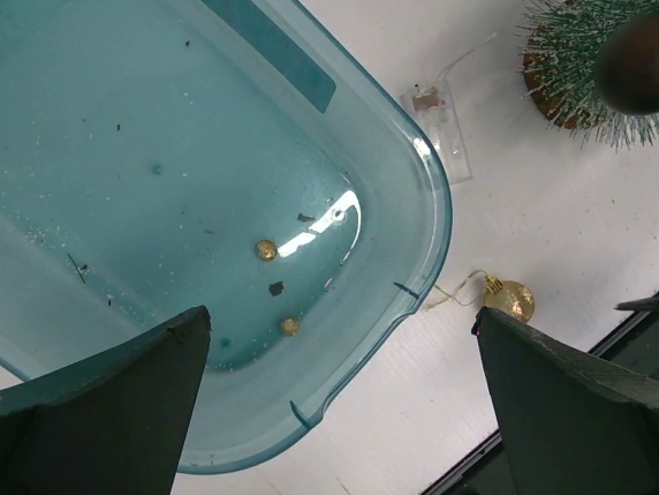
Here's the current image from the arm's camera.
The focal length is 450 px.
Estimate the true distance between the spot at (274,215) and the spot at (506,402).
Around 10in.
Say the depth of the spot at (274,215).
Around 13in.
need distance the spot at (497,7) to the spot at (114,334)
Around 15in.
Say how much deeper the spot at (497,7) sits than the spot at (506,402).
Around 9in.
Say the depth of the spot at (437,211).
Around 11in.
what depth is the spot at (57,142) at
Around 13in.
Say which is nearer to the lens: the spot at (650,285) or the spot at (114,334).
The spot at (114,334).
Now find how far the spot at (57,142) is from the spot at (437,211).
Around 10in.
